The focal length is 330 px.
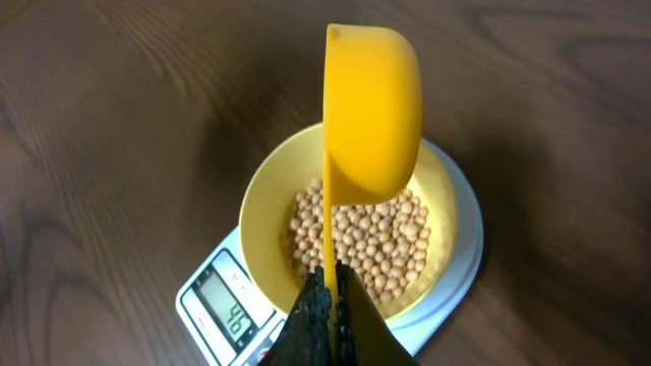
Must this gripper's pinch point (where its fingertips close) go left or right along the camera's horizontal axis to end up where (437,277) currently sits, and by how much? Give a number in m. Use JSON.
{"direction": "right", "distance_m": 0.054}

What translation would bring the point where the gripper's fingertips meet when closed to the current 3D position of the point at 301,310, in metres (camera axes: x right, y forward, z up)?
(-0.005, -0.018, 0.005)

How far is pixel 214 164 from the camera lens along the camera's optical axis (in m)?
0.328

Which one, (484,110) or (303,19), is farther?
(303,19)

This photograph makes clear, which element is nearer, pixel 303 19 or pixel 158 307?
pixel 158 307

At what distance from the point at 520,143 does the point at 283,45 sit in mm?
268

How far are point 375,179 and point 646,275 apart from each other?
20.8 centimetres

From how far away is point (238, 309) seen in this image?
0.778 feet

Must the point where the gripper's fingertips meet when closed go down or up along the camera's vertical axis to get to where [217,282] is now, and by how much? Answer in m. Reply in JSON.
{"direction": "down", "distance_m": 0.042}

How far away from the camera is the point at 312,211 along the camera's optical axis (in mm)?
220

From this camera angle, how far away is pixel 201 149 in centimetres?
34.1

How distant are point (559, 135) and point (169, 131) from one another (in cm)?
37.1

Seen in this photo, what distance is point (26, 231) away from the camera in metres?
0.357

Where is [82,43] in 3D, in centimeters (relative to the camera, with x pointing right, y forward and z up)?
(-37.3, 50.8, 21.5)

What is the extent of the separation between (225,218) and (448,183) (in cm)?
20.2

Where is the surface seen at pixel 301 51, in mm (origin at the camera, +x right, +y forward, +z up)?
(-23, 367, 145)

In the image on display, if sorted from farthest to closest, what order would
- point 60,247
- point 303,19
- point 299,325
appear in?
point 303,19, point 60,247, point 299,325

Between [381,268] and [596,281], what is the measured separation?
0.137 metres

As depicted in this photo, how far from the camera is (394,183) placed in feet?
0.364

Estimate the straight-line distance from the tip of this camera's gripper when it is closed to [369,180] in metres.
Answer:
0.041

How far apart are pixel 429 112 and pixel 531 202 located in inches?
4.28

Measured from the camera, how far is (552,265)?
0.213 m

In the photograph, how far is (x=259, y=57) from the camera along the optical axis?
0.382 metres

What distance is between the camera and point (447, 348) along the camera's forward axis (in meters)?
0.209

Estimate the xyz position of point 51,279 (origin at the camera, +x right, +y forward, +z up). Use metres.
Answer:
(-0.265, 0.319, -0.095)

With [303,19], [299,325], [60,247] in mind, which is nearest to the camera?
[299,325]
